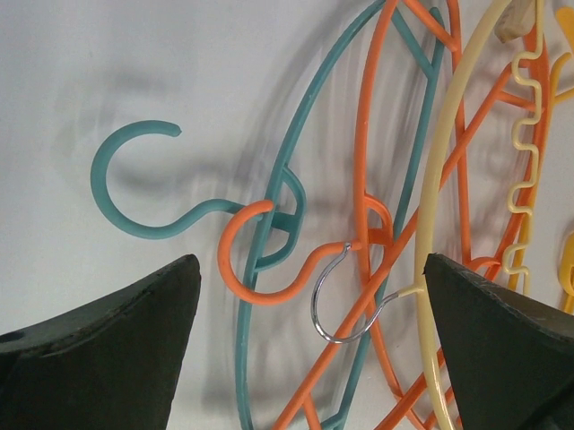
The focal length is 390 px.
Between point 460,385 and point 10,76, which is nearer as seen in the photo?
point 460,385

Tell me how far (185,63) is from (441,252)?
220 millimetres

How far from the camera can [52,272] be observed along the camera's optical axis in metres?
0.207

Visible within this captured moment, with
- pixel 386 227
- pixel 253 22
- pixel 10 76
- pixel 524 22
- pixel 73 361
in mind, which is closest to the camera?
pixel 73 361

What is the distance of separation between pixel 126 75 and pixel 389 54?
16.6 cm

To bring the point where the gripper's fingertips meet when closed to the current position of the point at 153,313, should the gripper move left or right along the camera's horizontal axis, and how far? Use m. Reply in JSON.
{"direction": "left", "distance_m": 0.047}

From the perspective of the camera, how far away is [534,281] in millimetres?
325

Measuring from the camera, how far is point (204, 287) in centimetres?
23.3

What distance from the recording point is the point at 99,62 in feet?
0.672

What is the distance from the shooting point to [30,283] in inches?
8.05

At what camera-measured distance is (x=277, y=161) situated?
0.735 feet

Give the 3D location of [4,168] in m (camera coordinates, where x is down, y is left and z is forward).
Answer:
(-0.022, 0.136, 0.196)

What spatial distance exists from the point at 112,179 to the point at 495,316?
0.193 meters

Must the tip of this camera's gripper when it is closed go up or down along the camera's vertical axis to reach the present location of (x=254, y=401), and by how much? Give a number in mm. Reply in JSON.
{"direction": "down", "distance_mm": 103}

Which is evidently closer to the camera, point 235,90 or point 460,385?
point 460,385

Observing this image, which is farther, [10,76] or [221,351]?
[221,351]

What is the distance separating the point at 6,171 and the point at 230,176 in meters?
0.109

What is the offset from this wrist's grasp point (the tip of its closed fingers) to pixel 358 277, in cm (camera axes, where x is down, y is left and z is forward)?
(2.5, -4.0, 11.7)

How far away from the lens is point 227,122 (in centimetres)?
22.8

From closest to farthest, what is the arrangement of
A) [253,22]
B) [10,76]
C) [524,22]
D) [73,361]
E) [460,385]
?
[73,361]
[460,385]
[10,76]
[253,22]
[524,22]

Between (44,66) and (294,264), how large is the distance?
6.70 inches

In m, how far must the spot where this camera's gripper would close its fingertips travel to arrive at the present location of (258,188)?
0.099

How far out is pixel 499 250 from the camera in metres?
0.292

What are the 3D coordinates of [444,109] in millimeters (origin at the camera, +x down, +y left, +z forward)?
(-67, -101, 238)

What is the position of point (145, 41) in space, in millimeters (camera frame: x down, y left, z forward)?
(-92, 75, 211)

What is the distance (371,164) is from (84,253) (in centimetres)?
18.1

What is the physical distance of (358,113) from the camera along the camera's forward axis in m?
0.233
